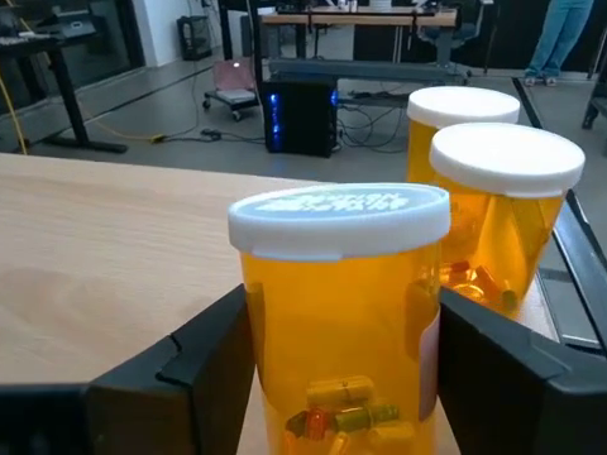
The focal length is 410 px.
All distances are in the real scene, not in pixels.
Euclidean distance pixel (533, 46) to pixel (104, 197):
16 ft
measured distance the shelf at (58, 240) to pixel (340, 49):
11 ft
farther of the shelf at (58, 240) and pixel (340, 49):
Pixel (340, 49)
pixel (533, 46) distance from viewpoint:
13 ft
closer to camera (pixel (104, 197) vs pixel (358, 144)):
Pixel (104, 197)
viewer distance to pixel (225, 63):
12 ft
